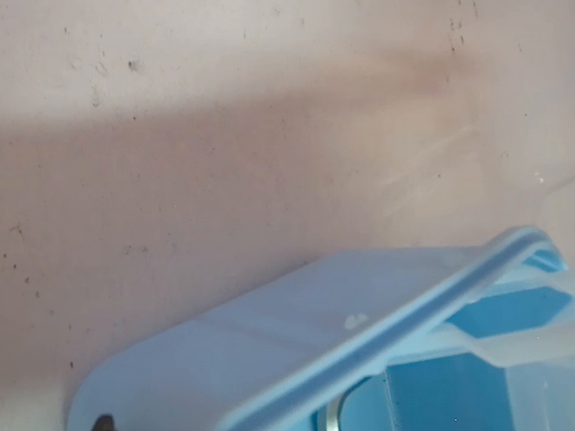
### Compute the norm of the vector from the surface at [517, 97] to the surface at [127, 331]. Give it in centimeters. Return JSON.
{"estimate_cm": 35.5}

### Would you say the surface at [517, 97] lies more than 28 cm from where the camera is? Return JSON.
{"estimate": true}

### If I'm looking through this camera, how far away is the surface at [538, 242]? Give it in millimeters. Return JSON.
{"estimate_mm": 156}

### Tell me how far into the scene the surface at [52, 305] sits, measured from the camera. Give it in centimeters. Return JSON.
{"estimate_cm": 11.9}

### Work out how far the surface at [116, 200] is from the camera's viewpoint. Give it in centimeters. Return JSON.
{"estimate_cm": 13.5}

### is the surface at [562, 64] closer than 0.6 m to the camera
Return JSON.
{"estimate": true}

